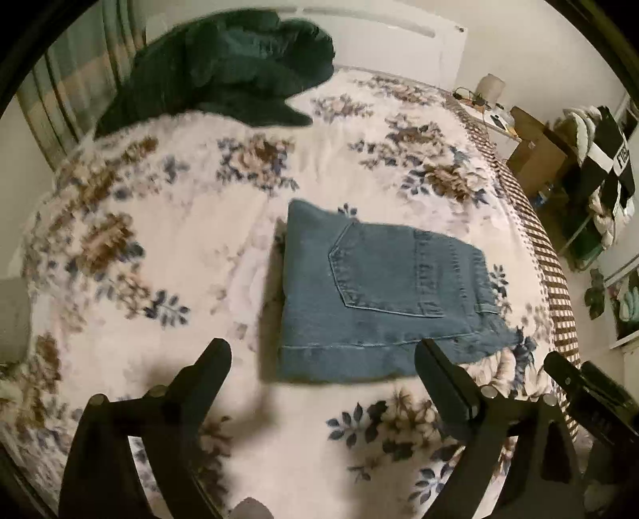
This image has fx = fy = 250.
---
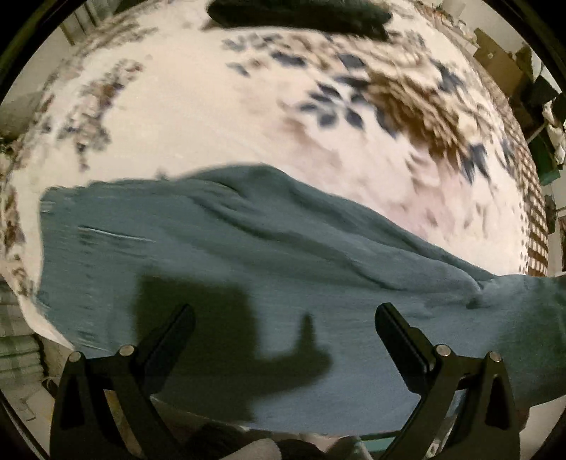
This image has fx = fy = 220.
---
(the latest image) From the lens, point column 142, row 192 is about 125 millimeters away.
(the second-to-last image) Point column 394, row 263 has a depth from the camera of 293 millimeters.
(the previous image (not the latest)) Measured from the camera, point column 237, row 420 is 258 millimeters away.
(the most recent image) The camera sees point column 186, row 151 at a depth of 131 millimeters.
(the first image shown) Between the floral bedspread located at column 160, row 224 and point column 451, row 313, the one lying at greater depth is the floral bedspread located at column 160, row 224.
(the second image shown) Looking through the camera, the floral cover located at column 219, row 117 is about 136 millimeters away.
